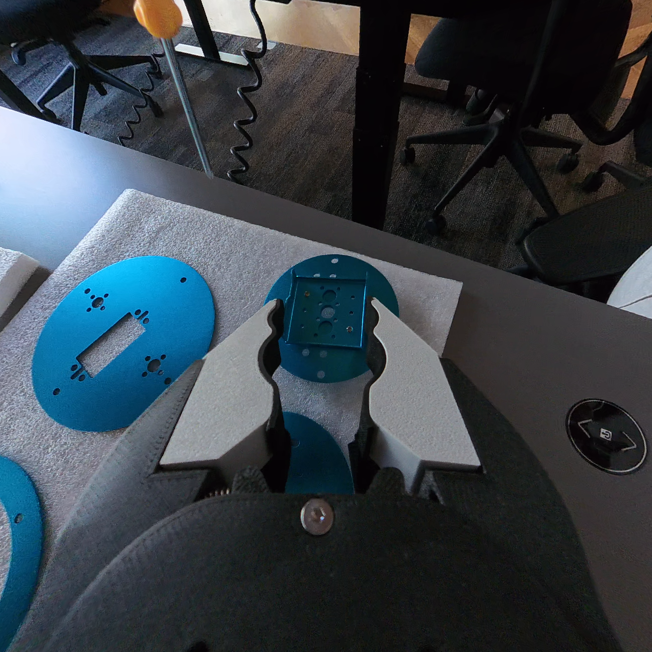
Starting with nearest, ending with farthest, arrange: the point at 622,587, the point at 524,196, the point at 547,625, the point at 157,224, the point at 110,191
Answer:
the point at 547,625
the point at 622,587
the point at 157,224
the point at 110,191
the point at 524,196

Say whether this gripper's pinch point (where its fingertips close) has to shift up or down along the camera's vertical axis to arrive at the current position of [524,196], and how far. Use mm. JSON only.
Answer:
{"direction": "up", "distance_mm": 495}

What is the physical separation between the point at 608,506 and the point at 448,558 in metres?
0.143

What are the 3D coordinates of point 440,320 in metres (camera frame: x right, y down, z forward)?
(0.069, -0.003, 0.165)

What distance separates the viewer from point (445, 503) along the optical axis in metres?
0.055

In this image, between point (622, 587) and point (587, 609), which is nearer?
point (587, 609)

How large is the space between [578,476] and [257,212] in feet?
0.830

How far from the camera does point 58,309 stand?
0.626 feet

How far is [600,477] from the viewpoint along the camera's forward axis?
0.427 feet

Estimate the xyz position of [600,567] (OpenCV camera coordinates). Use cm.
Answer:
(11.8, 10.4, 11.8)

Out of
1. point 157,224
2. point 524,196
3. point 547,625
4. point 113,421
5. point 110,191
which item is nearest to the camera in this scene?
point 547,625

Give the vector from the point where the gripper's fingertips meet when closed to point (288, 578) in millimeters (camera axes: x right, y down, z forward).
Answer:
(-5, 54, -110)

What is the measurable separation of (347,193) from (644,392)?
3.879 feet

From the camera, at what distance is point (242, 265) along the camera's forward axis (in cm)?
19.4

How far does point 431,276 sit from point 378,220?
0.619 meters

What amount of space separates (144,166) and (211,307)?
17.5 centimetres

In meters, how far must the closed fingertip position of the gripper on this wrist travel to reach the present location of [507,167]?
1.405

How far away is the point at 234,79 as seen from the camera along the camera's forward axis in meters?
1.558

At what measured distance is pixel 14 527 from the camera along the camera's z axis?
5.49 inches

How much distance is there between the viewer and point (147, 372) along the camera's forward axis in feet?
0.548

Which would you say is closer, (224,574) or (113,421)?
(224,574)

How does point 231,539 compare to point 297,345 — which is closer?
point 231,539

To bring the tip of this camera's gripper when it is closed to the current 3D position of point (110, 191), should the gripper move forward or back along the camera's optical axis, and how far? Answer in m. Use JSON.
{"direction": "forward", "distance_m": 0.088}

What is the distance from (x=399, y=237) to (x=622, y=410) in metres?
0.155

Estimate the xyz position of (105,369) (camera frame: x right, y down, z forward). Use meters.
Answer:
(-0.137, 0.027, 0.169)

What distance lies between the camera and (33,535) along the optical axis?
138mm

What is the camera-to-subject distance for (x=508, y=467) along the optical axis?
61 millimetres
